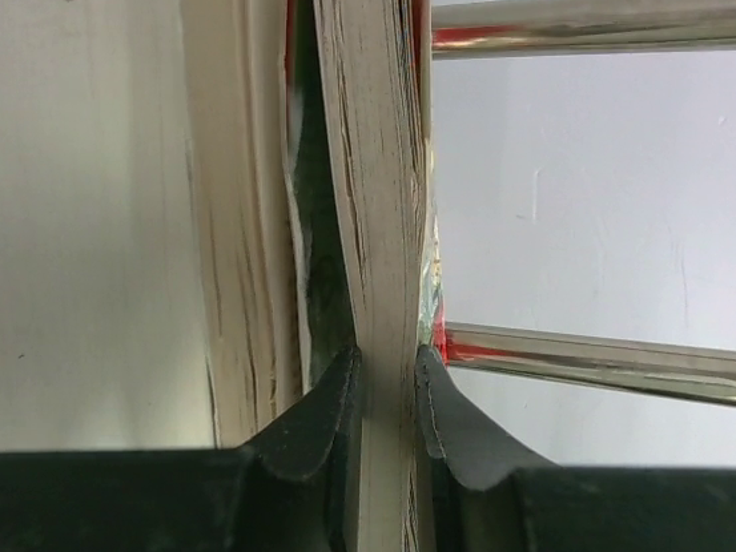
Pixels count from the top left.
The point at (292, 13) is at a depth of 5 inches.
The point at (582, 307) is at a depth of 23 inches.
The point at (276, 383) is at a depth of 6 inches.
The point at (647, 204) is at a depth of 21 inches.
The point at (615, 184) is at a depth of 22 inches.
